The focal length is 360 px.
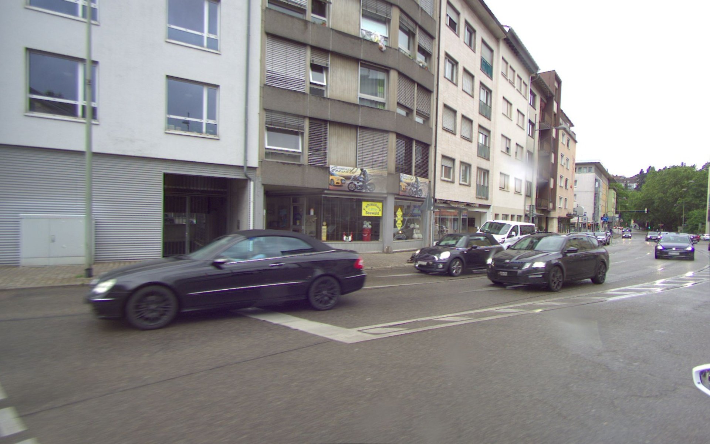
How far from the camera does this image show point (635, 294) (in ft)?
27.7

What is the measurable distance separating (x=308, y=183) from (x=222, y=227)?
5.78 m

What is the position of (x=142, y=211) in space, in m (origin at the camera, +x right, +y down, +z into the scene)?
(-7.41, -0.42, 12.53)

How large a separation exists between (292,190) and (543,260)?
11671 millimetres

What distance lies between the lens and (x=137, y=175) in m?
12.4

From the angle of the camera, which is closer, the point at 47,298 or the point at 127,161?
the point at 47,298

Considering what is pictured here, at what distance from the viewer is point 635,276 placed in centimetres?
1152

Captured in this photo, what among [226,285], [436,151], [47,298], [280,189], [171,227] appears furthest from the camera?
[436,151]

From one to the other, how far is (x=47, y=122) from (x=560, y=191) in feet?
182

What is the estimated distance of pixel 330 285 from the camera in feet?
21.8

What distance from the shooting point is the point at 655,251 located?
870 inches

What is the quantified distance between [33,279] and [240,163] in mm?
7086

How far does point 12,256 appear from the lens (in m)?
10.8

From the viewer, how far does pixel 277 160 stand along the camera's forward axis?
578 inches

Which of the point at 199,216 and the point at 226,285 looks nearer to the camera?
the point at 226,285

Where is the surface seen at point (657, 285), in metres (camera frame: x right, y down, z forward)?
(8.24, 1.59, 10.00)

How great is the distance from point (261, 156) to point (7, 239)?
805 centimetres

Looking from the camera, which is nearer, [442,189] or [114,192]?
[114,192]

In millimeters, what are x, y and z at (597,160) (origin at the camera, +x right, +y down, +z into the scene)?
(52381, -13385, 79587)

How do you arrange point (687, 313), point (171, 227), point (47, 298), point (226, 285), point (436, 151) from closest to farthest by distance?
point (226, 285)
point (687, 313)
point (47, 298)
point (171, 227)
point (436, 151)

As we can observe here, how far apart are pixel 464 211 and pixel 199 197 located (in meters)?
17.0

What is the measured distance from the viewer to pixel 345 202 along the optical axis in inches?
985

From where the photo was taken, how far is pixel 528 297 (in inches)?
316
